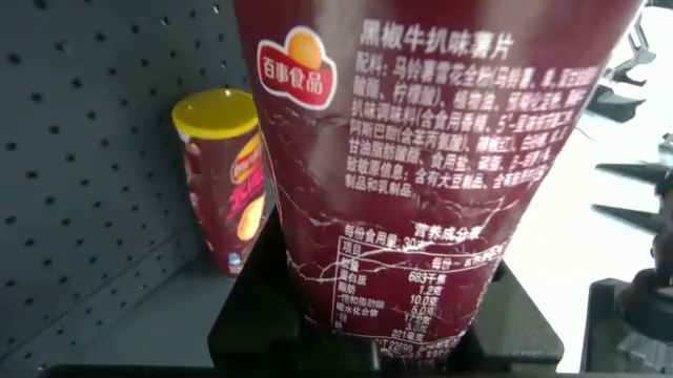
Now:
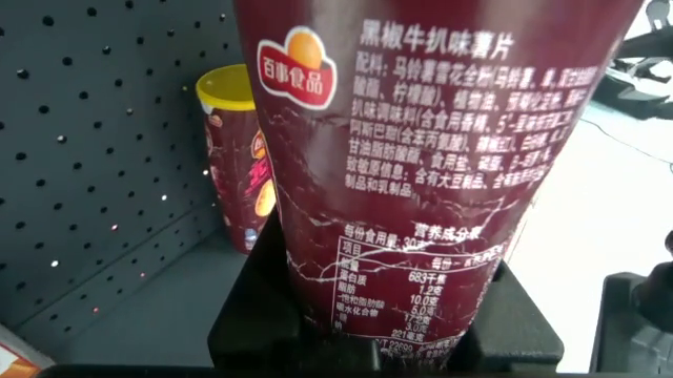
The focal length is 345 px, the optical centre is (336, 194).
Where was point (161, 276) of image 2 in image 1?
[143, 305]
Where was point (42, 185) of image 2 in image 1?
[12, 221]
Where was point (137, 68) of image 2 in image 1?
[110, 100]
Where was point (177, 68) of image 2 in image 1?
[153, 98]
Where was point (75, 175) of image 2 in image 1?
[47, 209]
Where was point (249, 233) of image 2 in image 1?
[233, 257]
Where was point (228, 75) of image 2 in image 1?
[207, 100]
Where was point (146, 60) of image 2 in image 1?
[119, 91]
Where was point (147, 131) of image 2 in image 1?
[124, 159]
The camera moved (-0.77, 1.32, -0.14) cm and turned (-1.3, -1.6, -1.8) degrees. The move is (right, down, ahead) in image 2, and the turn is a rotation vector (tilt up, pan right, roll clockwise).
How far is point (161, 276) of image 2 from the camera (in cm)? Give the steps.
In image 1: (143, 305)
Lens distortion: small
Corrected for the turn = (143, 305) rotated by (1.3, 1.6, 1.8) degrees = (154, 289)
Parallax in y = 289 − 276 = 13 px
Pixels from centre = 289 − 194 = 95 px
Depth = (focal length × move down − pixels from centre × move ahead) / parallax = (345 × 1.32 − 95 × (-0.14)) / 13 = (455.4 − (-13.3)) / 13 = 468.7 / 13 = 36.1 cm
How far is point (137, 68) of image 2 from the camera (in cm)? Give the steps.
In image 1: (110, 100)
Lens distortion: small
Corrected for the turn = (110, 100) rotated by (1.3, 1.6, 1.8) degrees = (125, 86)
Parallax in y = 86 − 68 = 18 px
Pixels from centre = 86 − 194 = -108 px
Depth = (focal length × move down − pixels from centre × move ahead) / parallax = (345 × 1.32 − (-108) × (-0.14)) / 18 = (455.4 − 15.12) / 18 = 440.28 / 18 = 24.5 cm
